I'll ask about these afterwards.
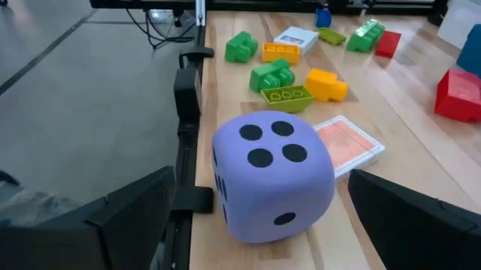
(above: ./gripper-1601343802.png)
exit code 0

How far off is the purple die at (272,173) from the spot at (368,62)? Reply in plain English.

approx 40.9cm

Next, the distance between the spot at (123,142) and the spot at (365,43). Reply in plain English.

It's about 132.9cm.

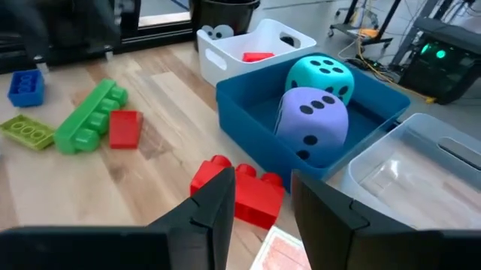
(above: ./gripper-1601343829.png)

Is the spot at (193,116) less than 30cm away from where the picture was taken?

no

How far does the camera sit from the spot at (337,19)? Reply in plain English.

About 379.0cm.

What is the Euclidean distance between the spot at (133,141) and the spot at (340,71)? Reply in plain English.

Just about 31.6cm.

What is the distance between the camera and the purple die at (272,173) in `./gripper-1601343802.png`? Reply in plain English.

I'd estimate 15.7cm.

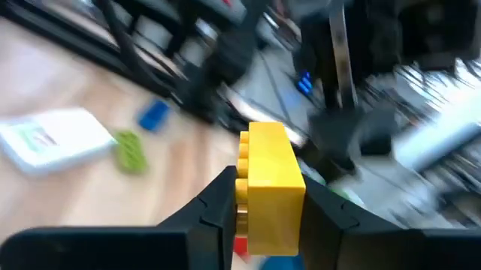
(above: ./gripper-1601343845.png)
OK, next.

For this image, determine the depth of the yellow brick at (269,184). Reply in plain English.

8.3cm, roughly.

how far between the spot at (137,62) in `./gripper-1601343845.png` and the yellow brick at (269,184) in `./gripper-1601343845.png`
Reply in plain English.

About 44.5cm.

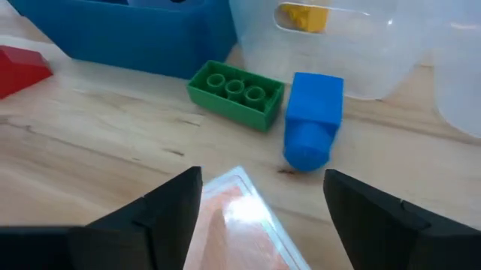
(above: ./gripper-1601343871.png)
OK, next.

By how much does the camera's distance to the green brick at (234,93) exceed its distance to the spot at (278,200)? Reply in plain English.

Around 2.2cm, I think.

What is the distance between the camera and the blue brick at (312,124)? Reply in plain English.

About 14.1cm from the camera.

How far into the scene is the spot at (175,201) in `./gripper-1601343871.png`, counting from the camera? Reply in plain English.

About 7.4cm from the camera.

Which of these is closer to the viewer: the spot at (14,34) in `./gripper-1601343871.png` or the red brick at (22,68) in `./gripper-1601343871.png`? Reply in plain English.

Going with the red brick at (22,68) in `./gripper-1601343871.png`.

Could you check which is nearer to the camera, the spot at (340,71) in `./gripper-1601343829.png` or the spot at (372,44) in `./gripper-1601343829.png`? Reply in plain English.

The spot at (340,71) in `./gripper-1601343829.png`.

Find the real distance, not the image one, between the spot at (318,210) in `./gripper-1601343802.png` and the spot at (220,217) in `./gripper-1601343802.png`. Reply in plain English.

Best guess: 8.6cm.

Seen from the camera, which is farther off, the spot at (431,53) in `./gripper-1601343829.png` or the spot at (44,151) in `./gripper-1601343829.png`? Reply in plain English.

That would be the spot at (431,53) in `./gripper-1601343829.png`.

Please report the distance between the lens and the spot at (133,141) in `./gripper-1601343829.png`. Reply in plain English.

Somewhere near 31.6cm.

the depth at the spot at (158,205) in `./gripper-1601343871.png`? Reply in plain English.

6.9cm from the camera.

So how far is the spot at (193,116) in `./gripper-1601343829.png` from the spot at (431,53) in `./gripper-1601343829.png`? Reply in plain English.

It comes to 283.8cm.

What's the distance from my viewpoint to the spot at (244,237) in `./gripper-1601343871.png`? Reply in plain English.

Looks like 13.6cm.

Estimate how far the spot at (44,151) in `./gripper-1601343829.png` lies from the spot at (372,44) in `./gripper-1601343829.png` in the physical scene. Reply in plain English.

Around 371.0cm, point to point.

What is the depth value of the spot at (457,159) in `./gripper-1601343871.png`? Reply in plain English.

The spot at (457,159) in `./gripper-1601343871.png` sits about 15.3cm away.

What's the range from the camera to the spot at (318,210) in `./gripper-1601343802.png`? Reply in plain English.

The depth is 18.5cm.

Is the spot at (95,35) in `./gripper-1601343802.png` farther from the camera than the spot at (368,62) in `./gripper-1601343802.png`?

yes

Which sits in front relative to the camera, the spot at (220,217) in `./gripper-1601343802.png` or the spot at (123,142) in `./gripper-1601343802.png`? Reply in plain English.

Pretty sure it's the spot at (220,217) in `./gripper-1601343802.png`.

